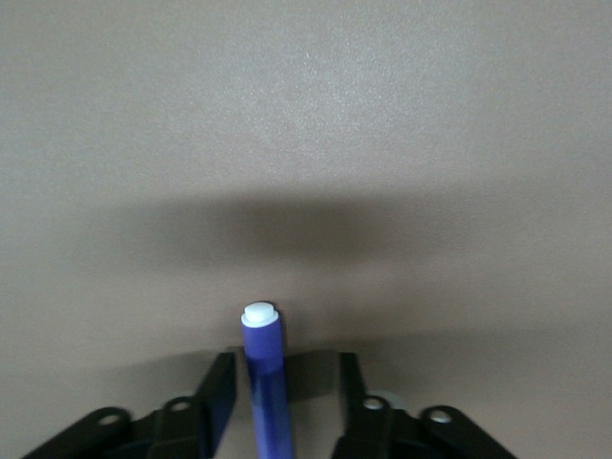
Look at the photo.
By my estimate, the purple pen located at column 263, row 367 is 0.145m from the camera.
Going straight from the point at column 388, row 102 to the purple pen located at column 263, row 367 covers 0.111m.
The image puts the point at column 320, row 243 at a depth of 0.145m.
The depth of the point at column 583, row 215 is 0.141m.
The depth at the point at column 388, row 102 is 0.134m.
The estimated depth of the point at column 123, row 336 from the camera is 0.153m.
